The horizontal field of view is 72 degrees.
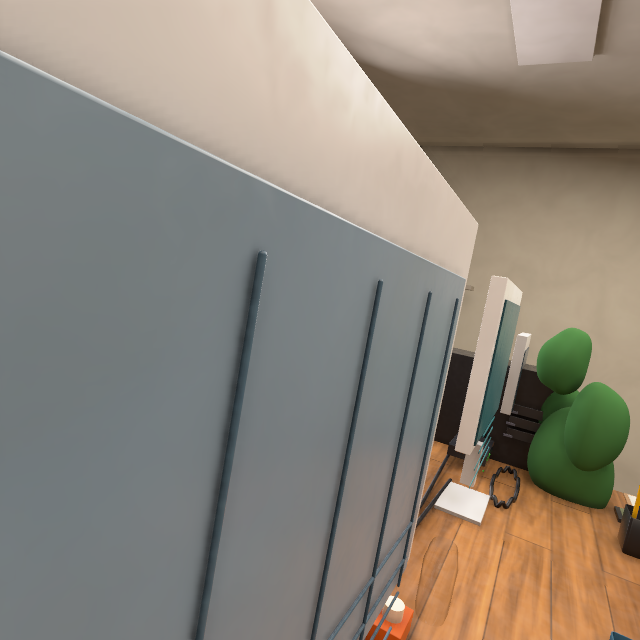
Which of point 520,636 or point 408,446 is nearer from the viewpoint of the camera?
point 408,446

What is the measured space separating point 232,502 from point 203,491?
0.027 m

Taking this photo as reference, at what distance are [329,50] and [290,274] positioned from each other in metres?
0.118

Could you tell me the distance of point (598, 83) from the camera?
2.469 m

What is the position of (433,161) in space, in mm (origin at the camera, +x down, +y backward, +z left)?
(-1425, -3938, -1021)

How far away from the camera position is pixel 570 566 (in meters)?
1.349

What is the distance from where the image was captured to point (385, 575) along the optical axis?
1.813ft

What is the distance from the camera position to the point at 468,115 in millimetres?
3184

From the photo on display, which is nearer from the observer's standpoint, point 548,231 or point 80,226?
point 80,226

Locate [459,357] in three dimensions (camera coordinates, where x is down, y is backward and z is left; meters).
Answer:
(0.194, -2.262, -0.721)

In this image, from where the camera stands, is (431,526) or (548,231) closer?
(431,526)

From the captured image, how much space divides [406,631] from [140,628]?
966 mm

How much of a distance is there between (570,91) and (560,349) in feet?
5.661

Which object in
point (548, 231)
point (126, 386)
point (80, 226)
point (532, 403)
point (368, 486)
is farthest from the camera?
point (548, 231)

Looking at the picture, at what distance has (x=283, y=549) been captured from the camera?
27.6 cm

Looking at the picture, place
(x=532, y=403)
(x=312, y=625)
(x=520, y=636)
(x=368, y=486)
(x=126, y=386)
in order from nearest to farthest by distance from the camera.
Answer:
1. (x=126, y=386)
2. (x=312, y=625)
3. (x=368, y=486)
4. (x=520, y=636)
5. (x=532, y=403)

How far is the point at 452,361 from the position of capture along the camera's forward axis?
2.279 m

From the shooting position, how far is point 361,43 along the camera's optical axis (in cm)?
249.2

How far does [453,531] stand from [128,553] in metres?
1.497

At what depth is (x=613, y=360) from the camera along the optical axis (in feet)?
10.844

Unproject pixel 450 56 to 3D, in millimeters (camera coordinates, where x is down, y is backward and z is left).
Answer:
(-1482, -2463, -734)

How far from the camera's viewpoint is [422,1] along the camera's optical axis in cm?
204.7

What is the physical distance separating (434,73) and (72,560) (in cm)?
309.2
